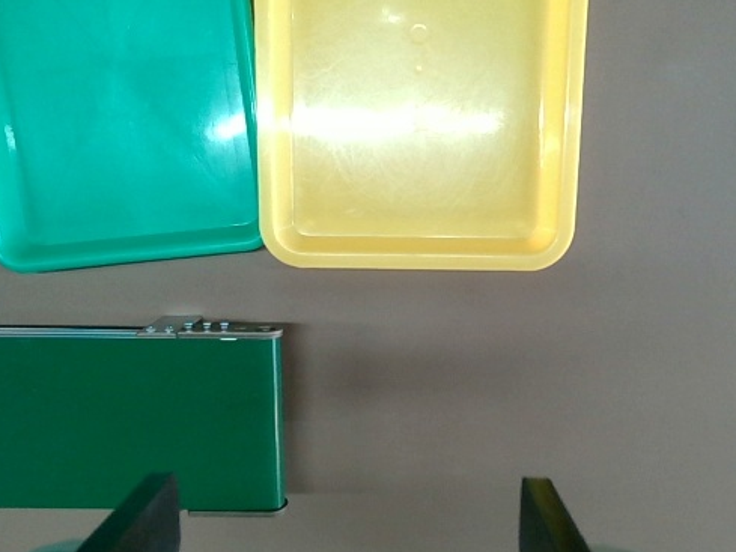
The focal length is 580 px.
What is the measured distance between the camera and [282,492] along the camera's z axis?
0.50 meters

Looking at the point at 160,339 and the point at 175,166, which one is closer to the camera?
the point at 160,339

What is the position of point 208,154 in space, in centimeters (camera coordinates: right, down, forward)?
(-13.9, -10.7, 51.5)

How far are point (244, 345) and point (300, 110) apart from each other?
8.05 inches

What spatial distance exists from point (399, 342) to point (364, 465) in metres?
0.13

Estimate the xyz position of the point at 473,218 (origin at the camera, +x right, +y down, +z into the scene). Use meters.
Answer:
(0.093, -0.050, 0.512)

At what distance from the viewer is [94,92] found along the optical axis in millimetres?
512

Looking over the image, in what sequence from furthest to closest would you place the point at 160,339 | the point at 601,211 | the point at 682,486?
the point at 682,486
the point at 601,211
the point at 160,339

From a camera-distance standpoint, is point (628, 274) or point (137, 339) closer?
point (137, 339)

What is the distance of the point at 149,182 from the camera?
20.56 inches

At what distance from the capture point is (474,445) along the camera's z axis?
54.7cm

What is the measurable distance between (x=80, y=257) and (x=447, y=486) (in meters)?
0.40

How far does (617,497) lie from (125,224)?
527 millimetres

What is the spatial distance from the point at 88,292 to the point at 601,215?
0.47 meters

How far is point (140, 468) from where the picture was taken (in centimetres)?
49.0

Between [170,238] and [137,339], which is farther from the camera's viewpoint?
[170,238]

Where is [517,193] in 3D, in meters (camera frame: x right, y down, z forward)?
(0.131, -0.073, 0.506)

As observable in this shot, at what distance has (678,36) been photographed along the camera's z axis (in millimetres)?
479

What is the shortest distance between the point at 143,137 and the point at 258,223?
0.408 ft

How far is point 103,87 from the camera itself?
0.51m

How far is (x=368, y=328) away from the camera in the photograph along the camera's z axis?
21.03 inches

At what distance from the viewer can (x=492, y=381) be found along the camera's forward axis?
53.6cm

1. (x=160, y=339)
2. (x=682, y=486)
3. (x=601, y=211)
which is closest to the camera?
(x=160, y=339)
